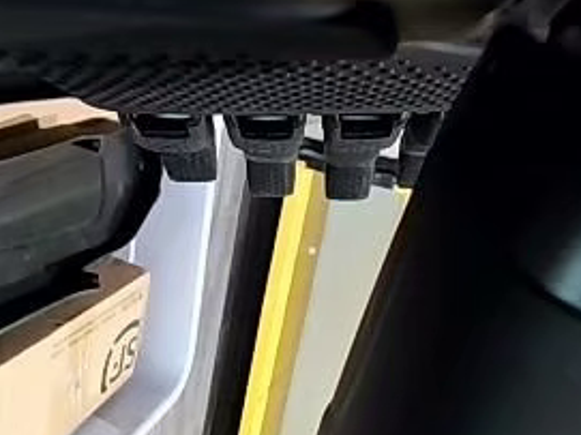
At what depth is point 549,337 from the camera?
0.192 ft

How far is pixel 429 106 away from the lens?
96 millimetres

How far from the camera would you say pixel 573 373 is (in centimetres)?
5.9

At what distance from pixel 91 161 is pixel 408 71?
1.679 feet

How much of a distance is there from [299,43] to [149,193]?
62.3 centimetres

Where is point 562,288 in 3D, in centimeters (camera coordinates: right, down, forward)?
(2.4, 0.6, 5.6)

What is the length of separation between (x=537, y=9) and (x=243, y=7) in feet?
0.08

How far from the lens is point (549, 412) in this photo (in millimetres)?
61

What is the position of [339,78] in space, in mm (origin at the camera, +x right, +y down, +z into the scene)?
(6, -17, 82)

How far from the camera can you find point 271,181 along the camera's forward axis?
0.17m

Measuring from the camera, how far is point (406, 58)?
0.245 ft

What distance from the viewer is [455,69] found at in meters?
0.08

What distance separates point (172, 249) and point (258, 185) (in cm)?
60.3

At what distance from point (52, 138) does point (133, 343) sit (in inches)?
11.24

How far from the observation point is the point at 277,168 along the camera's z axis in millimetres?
159

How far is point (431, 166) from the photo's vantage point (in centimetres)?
6.8

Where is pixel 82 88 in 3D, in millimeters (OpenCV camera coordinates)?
(-29, -18, 93)

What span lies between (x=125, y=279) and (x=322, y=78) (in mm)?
610
